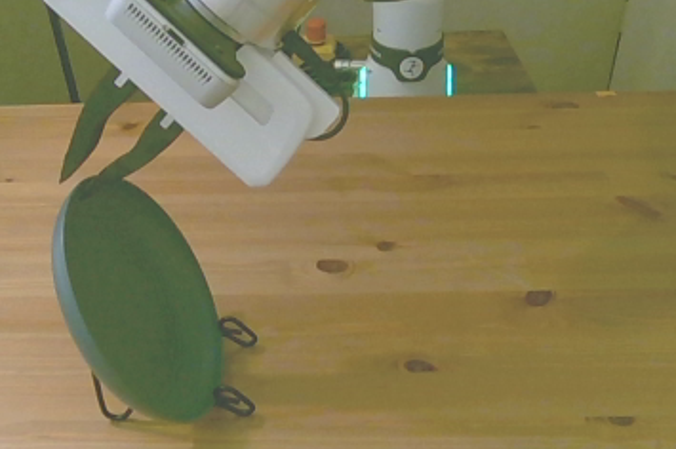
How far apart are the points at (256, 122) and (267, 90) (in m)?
0.02
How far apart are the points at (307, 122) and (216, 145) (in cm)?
6.4
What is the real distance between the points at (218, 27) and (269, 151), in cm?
8.7
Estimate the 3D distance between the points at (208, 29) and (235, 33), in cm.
1.7
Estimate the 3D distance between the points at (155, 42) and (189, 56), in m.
0.02
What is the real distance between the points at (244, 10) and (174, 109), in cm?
9.0
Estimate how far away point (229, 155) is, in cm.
48.7
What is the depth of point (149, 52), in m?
0.48
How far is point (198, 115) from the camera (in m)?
0.48
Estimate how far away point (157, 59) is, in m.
0.48
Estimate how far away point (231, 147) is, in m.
0.48
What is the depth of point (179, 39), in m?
0.47
